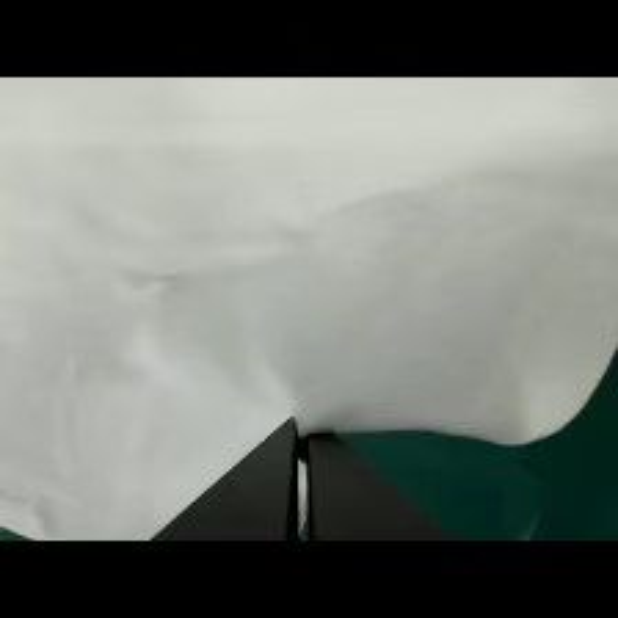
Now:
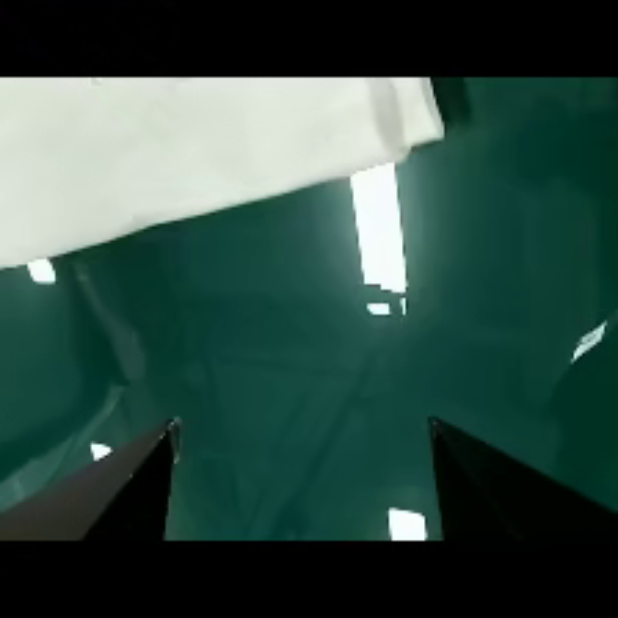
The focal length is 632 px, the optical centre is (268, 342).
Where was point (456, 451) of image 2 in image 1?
on the gripper
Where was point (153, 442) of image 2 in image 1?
on the gripper
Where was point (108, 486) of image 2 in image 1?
on the gripper
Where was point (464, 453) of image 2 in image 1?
on the gripper
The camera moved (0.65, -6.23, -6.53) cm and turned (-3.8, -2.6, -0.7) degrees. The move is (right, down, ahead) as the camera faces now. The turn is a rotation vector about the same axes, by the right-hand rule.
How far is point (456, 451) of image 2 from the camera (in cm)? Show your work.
Match in image 1: it moves with the camera, so can't triangulate
Estimated depth ≈ 15.4 cm
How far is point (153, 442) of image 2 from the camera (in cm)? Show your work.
Match in image 1: it moves with the camera, so can't triangulate
Estimated depth ≈ 14.9 cm
